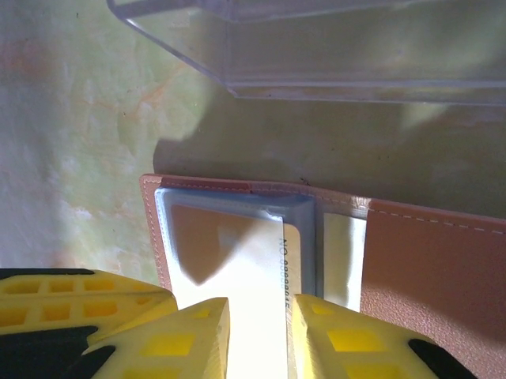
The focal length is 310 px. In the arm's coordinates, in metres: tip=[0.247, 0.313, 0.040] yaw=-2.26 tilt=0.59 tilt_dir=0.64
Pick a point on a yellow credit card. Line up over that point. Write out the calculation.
Yellow credit card: at (245, 273)
Spot straight below the gripper: (277, 293)
Gap right in the image ≈ -0.013 m
Gap up in the image ≈ 0.003 m
Image right, in the arm's axes = (cos(yaw), sin(yaw)) = (cos(-2.26), sin(-2.26)) = (-0.636, -0.772)
Image up, in the arm's axes = (-sin(yaw), cos(yaw)) = (0.772, -0.636)
Move = gap right × image right + gap up × image up = -0.013 × (-0.636, -0.772) + 0.003 × (0.772, -0.636) = (0.011, 0.008) m
New position = tip + move = (0.247, 0.313) + (0.011, 0.008) = (0.258, 0.321) m
Length of the move = √(0.011² + 0.008²) = 0.014 m
Lined up to begin with (within 0.02 m)? 0.014 < 0.02, so yes
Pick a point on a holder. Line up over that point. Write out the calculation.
Holder: at (435, 269)
Spot straight below the gripper: (277, 293)
Gap right in the image ≈ 0.042 m
Gap up in the image ≈ 0.014 m
Image right, in the arm's axes = (cos(yaw), sin(yaw)) = (cos(-2.26), sin(-2.26)) = (-0.636, -0.772)
Image up, in the arm's axes = (-sin(yaw), cos(yaw)) = (0.772, -0.636)
Move = gap right × image right + gap up × image up = 0.042 × (-0.636, -0.772) + 0.014 × (0.772, -0.636) = (-0.016, -0.041) m
New position = tip + move = (0.247, 0.313) + (-0.016, -0.041) = (0.231, 0.272) m
Length of the move = √((-0.016)² + (-0.041)²) = 0.044 m
Lined up to begin with (within 0.02 m)? 0.044 ≥ 0.02, so no
